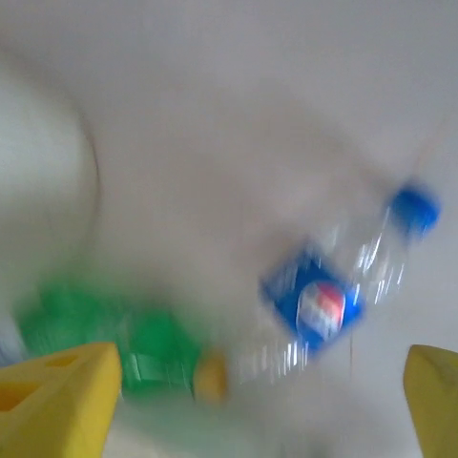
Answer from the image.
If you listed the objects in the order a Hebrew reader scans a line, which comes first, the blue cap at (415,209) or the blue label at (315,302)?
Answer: the blue cap
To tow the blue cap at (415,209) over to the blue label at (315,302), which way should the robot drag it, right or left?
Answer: left
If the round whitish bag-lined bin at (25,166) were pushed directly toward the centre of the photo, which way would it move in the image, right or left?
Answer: right
